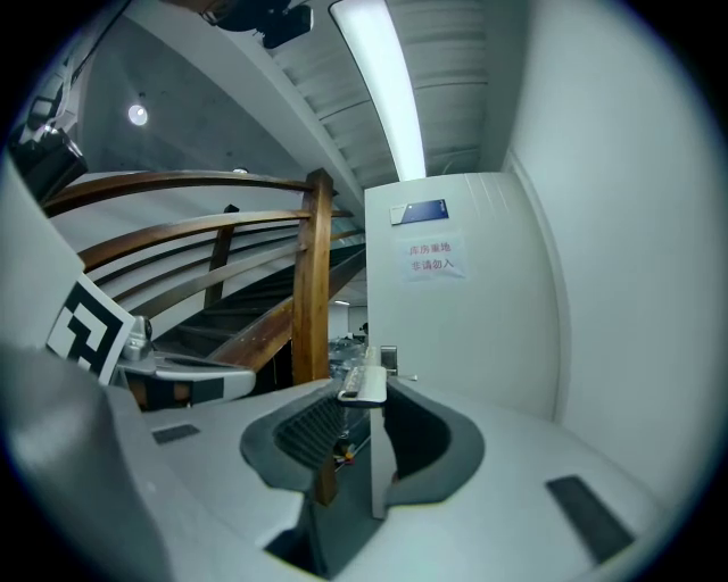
How far is the lock near <389, 359> beyond the key near <362, 384> as seen from the camera? Roughly is fine.
=> 61 centimeters.
How far is point <337, 372> beyond point <316, 448> as seen from the camera? Roughly is fine.
=> 125 centimeters.
How far is point <241, 152> beyond point <389, 447> as seen from the camera? Roughly is fine.
=> 72 centimeters.
How far is point <340, 146> beyond point <441, 192> as seen from the camera? Roughly is fine.
=> 32 centimeters.
dist point <241, 152> to point <389, 447>? Roughly is fine.
=> 283 centimeters.
